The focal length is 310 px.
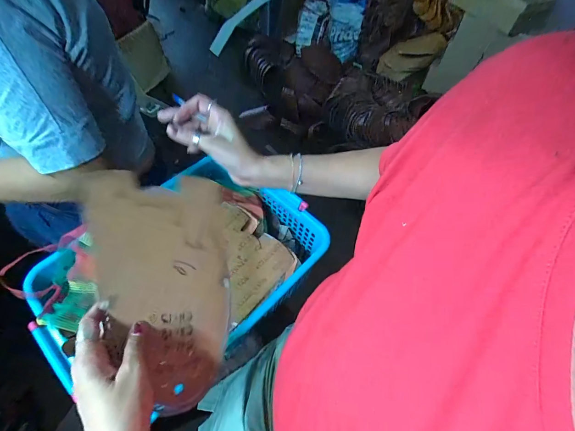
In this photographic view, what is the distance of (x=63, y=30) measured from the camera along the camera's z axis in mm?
412

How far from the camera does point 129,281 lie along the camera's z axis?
35.1cm

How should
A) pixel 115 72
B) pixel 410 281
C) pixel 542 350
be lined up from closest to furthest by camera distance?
pixel 542 350, pixel 410 281, pixel 115 72

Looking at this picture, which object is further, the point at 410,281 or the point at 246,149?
the point at 246,149

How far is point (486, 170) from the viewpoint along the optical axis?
165 millimetres

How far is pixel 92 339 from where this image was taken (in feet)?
0.954

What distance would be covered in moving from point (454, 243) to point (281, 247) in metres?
0.401

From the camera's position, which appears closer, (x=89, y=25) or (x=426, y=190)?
(x=426, y=190)

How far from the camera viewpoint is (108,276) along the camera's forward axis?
33.9 cm

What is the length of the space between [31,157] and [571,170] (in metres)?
0.561

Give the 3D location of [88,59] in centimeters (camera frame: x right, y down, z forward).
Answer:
(-29.3, -22.9, 46.1)

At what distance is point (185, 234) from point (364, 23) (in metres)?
1.589

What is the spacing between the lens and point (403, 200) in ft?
0.690

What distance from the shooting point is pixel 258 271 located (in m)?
0.537

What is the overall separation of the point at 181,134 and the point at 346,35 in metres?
1.572

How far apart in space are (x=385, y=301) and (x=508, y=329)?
0.064 m

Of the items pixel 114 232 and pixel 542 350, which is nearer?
pixel 542 350

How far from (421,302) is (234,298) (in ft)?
1.232

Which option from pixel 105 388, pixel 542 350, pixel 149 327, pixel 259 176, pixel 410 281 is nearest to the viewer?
pixel 542 350

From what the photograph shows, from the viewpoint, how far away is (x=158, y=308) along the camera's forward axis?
0.355m

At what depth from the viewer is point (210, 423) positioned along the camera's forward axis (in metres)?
0.481

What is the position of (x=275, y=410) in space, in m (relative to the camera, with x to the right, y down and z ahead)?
(-0.013, 0.211, 0.338)

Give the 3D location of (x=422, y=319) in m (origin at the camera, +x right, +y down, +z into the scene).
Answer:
(0.078, 0.060, 0.180)
